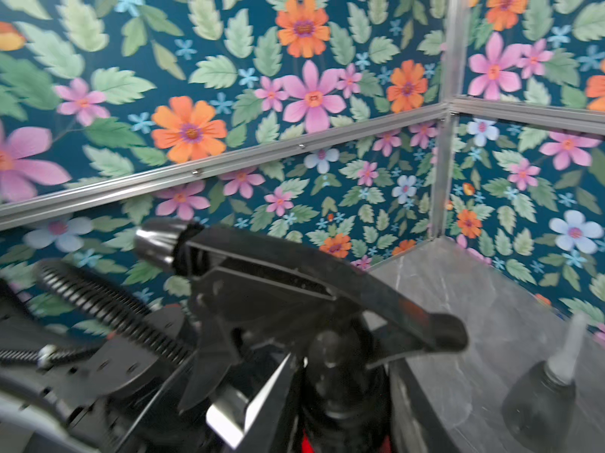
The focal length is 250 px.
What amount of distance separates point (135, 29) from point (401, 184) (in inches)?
25.30

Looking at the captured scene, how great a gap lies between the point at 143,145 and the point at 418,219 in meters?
0.748

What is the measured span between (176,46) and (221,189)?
0.775 ft

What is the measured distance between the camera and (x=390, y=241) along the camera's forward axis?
0.807 m

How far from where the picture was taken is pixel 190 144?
19.66 inches

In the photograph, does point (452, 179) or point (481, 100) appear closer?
point (481, 100)

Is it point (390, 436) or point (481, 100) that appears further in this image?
point (481, 100)

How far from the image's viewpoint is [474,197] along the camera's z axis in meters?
0.662

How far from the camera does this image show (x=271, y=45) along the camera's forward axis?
46.8 centimetres

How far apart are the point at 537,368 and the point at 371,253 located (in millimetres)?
498

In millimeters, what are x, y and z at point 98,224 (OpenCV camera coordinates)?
(-364, -4, 520)

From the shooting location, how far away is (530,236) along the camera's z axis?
0.542 metres

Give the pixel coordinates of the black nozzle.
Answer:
[300,282]

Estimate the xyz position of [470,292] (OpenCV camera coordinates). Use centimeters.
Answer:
(41.7, 15.4, 58.0)

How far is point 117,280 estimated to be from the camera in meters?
0.572

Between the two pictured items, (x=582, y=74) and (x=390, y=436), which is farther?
(x=582, y=74)

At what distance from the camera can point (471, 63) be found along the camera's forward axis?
0.557m

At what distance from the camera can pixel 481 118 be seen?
1.904ft
